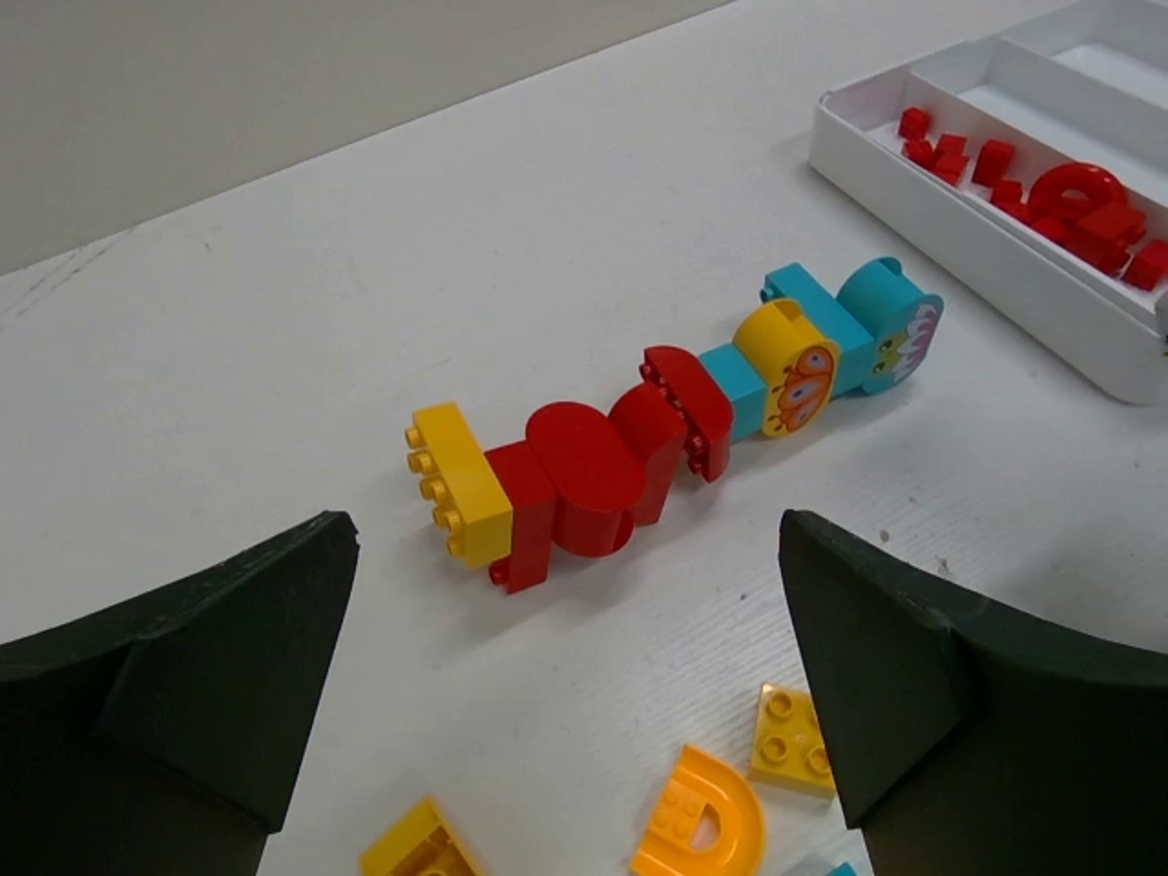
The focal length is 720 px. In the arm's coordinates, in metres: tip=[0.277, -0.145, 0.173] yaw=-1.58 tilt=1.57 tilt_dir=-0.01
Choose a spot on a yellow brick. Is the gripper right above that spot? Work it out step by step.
Yellow brick: at (468, 497)
Where the gripper would land: (625, 755)
Gap right in the image: about -0.052 m
Gap up in the image: about 0.076 m
Image right, in the arm's axes = (cos(yaw), sin(yaw)) = (cos(-1.58), sin(-1.58)) = (-0.009, -1.000)
Image up, in the arm's axes = (-sin(yaw), cos(yaw)) = (1.000, -0.009)
Move = gap right * image right + gap up * image up = -0.052 * (-0.009, -1.000) + 0.076 * (1.000, -0.009) = (0.076, 0.051) m
New position = tip + move = (0.277, -0.145) + (0.076, 0.051) = (0.353, -0.094) m
Length of the move = sqrt(0.076^2 + 0.051^2) = 0.092 m
Lined up (within 0.02 m)? 0.092 >= 0.02, so no
